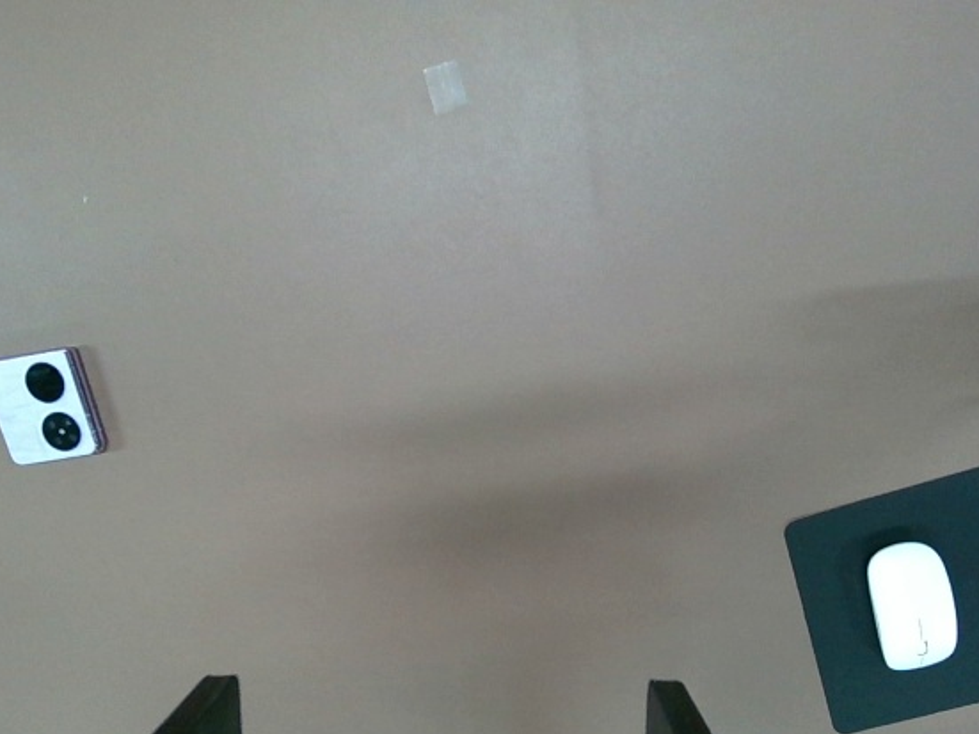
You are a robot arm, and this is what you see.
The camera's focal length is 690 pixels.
Tell me how far into the scene the white mouse sits, measured from the camera.

20.7 inches.

5 inches: is the white mouse wider than that?

No.

